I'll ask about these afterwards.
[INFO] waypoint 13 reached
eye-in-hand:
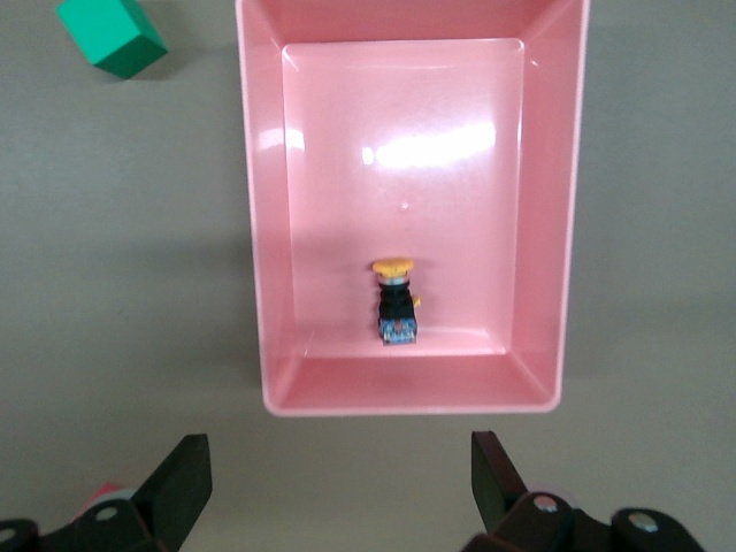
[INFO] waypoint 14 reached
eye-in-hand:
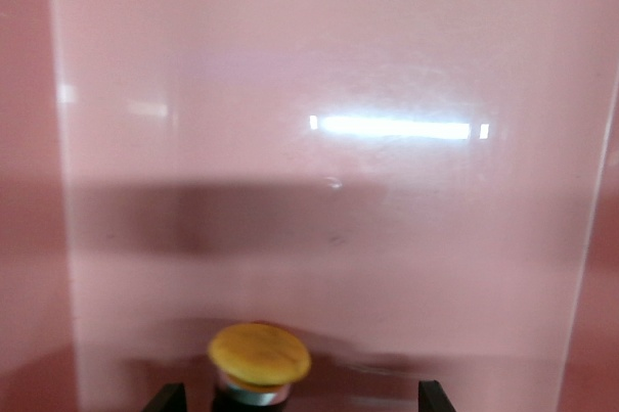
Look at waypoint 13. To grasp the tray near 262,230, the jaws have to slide left.
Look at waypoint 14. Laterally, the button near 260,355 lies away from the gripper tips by 1.5cm left.
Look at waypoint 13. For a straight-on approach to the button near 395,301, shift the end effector 3.6cm right and 0.8cm up.
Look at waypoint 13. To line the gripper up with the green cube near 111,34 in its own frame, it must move 22.9cm up.
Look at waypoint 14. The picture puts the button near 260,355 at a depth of 14.5cm.
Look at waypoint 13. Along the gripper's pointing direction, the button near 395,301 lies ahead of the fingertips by 25.3cm.
